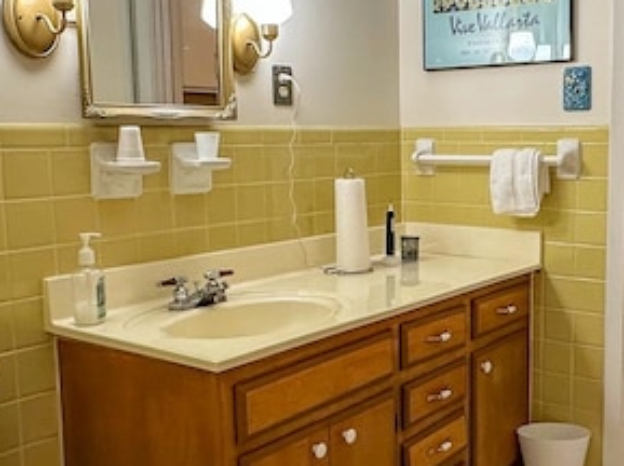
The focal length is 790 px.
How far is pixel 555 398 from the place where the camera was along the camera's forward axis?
262 centimetres

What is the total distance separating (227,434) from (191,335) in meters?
0.42

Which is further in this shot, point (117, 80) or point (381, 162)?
point (381, 162)

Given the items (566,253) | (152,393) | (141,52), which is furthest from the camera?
(566,253)

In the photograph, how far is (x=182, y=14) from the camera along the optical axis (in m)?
2.16

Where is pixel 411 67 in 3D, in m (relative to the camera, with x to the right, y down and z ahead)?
(0.37, -0.60, 2.85)

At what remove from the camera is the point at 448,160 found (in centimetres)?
274

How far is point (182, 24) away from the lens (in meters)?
2.16

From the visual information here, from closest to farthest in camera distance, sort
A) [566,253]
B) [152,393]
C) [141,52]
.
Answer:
[152,393] < [141,52] < [566,253]

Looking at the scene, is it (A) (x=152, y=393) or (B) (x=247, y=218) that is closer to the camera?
(A) (x=152, y=393)

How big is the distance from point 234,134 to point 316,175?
0.36 meters

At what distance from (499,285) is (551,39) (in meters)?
0.82

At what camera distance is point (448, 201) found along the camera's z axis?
2.79 m

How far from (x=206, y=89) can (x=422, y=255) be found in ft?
3.36

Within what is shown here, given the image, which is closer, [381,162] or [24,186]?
[24,186]

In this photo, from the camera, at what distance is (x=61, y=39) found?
76.3 inches

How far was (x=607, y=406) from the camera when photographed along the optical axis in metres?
2.50

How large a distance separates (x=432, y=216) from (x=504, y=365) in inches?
24.8

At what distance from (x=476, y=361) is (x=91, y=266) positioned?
3.66ft

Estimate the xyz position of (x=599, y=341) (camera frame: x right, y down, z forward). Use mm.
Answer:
(947, 361, 2491)

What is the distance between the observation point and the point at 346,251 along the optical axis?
8.04 ft

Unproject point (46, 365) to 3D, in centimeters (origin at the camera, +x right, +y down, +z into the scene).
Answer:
(-60, 31, 196)

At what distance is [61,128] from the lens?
1942mm
